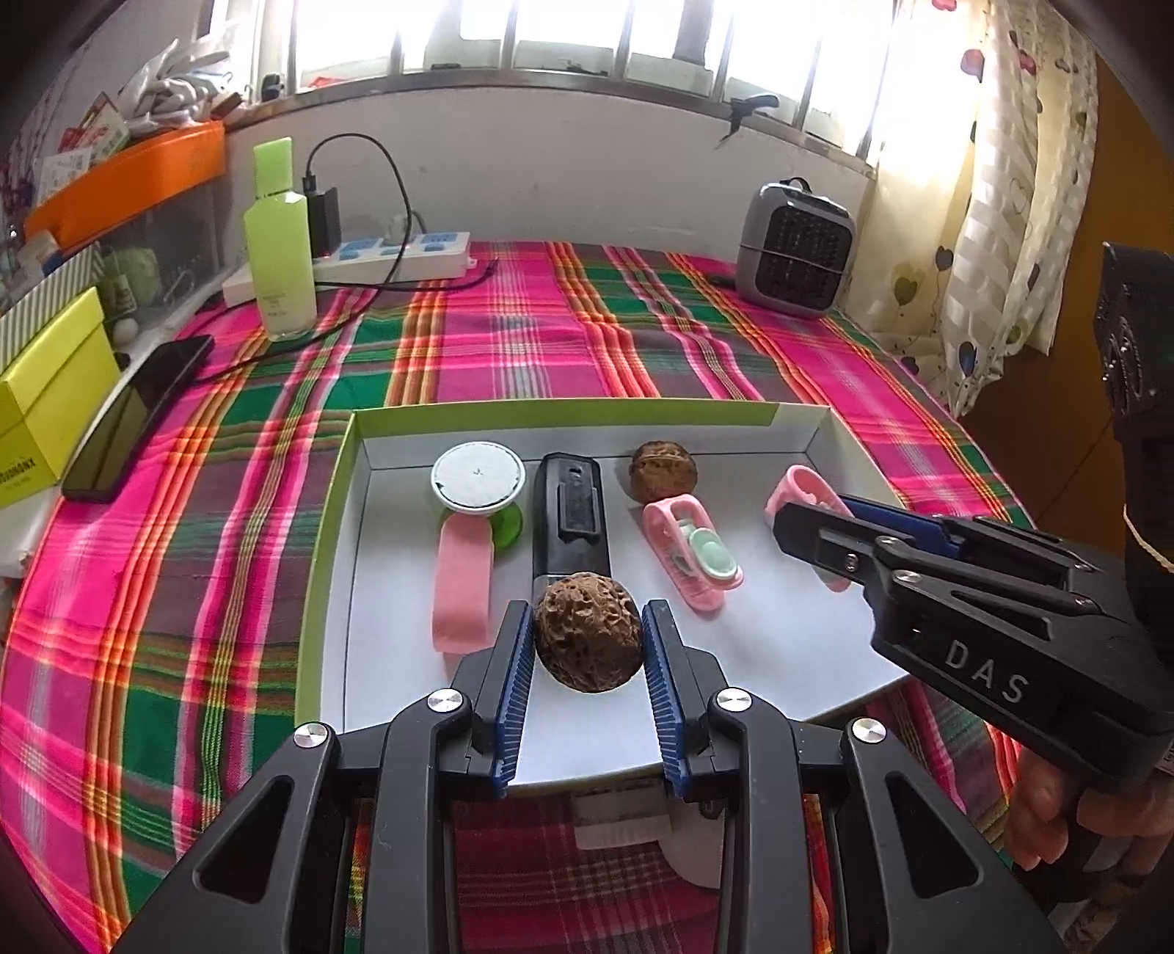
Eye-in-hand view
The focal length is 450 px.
Could you estimate how far the green bottle is from the camera?
=> 211 mm
From the camera, how far is the rough brown walnut @ (588,643)?
=> 104 mm
teleop here, will the rough brown walnut @ (588,643) fit between the pads at 65 mm open? (Y/N)
=> Y
